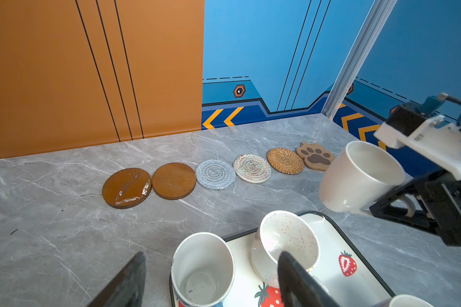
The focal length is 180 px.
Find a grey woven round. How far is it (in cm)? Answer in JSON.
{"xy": [214, 171], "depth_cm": 49.1}
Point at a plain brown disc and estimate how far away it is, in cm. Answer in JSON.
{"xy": [126, 189], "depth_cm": 42.3}
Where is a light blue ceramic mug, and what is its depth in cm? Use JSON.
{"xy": [203, 266], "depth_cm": 30.6}
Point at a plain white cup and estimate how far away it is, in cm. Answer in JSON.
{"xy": [285, 233], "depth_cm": 33.5}
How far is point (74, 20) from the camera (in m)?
0.388
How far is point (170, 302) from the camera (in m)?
0.291
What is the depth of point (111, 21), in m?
0.409
